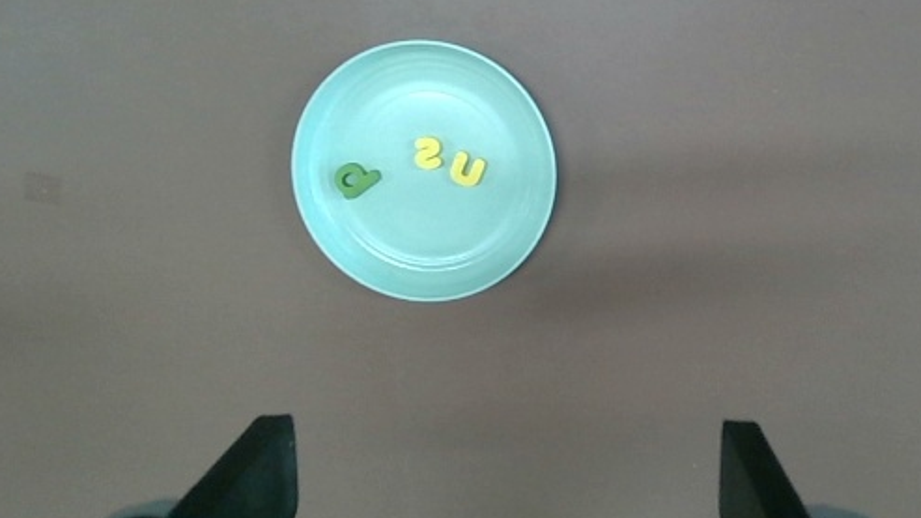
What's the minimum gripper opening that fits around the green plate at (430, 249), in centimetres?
~19.9 centimetres
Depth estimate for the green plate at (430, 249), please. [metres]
~0.569 metres
